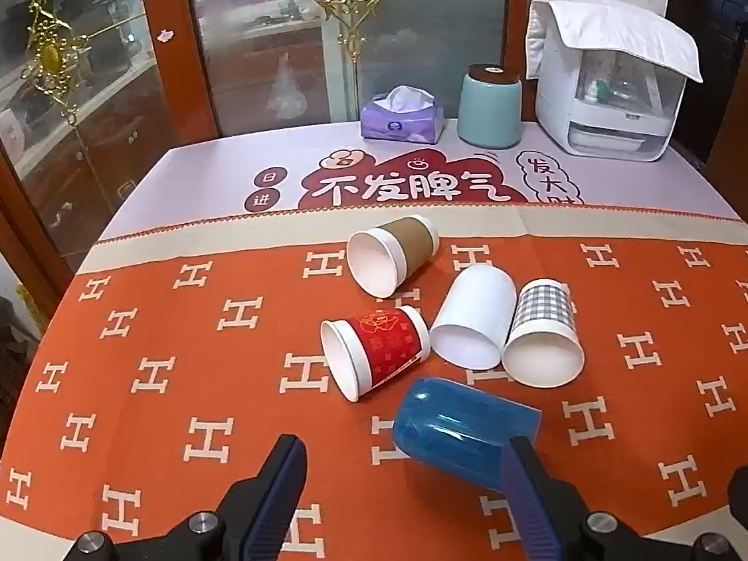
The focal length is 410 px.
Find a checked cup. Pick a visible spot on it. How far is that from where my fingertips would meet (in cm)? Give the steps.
Where the fingertips would meet: pixel (404, 439), depth ≈ 13.1 cm
Checked cup: pixel (541, 332), depth ≈ 32.5 cm
Forward = object depth − fingertip depth = 32.5 − 13.1 = 19.4 cm
Right of the fingertips ≈ 11.2 cm
Down from the fingertips ≈ -3.5 cm
Distance = √(forward² + right² + down²) = √(19.4² + 11.2² + (-3.5)²) = 22.7 cm
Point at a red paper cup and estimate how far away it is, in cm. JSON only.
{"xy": [376, 352], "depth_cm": 33.1}
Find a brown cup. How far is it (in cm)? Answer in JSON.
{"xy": [392, 250], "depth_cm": 39.5}
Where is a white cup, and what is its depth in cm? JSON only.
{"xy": [473, 316], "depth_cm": 35.3}
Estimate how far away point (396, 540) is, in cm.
29.0
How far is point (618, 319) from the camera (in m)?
0.422
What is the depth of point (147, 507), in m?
0.292
